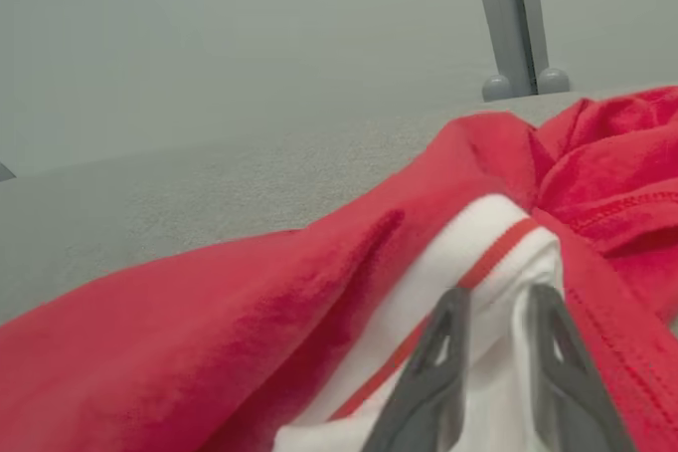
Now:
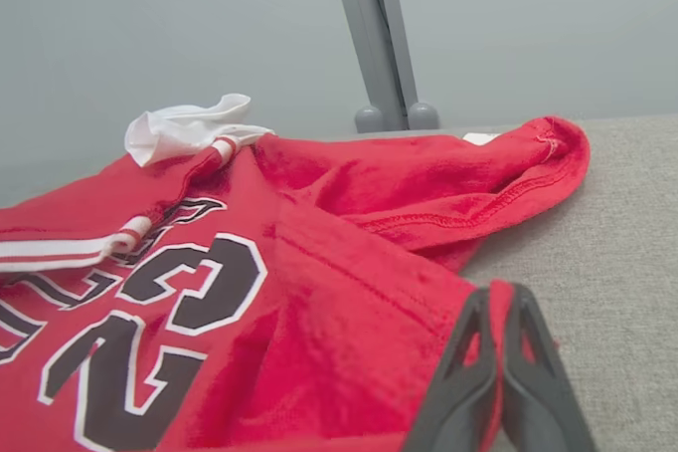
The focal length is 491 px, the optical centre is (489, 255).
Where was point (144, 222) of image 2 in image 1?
moved
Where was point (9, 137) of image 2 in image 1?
[167, 125]
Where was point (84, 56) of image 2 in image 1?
[230, 43]
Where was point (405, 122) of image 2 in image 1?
[533, 90]
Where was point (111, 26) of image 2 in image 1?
[253, 11]
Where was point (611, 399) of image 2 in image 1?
out of view
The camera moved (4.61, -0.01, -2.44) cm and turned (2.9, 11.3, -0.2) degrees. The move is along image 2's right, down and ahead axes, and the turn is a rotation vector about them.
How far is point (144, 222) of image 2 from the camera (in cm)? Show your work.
Match in image 1: it moved, so can't triangulate
Depth ≈ 23.2 cm
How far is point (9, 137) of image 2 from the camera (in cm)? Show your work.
Match in image 1: (167, 125)
Lens distortion: too large to triangulate
Depth ≈ 67.9 cm
